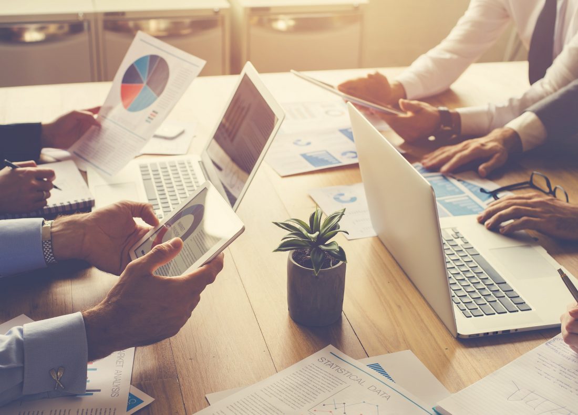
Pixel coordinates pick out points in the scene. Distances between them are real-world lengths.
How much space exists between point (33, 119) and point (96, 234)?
2.35 ft

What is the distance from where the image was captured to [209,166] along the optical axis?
4.60 ft

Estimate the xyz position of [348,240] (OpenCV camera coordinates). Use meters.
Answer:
(0.12, 0.07, 1.17)

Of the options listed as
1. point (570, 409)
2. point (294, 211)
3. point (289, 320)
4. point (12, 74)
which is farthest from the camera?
point (12, 74)

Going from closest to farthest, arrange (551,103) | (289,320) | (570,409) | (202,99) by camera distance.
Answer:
1. (570,409)
2. (289,320)
3. (551,103)
4. (202,99)

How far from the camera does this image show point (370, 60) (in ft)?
12.7

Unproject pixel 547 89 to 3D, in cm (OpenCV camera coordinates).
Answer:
(72, -33, 166)

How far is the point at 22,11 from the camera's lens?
104 inches

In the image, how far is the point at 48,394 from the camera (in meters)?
0.81

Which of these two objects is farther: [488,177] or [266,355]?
[488,177]

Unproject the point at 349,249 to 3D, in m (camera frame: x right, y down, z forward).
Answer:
(0.12, 0.08, 1.15)

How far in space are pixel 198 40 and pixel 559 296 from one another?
241cm

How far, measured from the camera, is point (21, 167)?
50.4 inches

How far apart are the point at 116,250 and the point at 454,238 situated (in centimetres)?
64

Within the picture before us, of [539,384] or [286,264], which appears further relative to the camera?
[286,264]

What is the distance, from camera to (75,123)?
1.50 m

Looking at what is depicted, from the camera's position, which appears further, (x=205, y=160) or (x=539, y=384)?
(x=205, y=160)

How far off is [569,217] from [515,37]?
2.97m

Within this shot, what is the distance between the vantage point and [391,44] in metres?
3.82

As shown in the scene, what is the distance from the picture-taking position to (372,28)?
3.75 metres

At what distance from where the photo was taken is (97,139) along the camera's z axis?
1483 millimetres

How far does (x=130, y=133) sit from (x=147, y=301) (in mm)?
707

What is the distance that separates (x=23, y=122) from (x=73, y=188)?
0.39 m
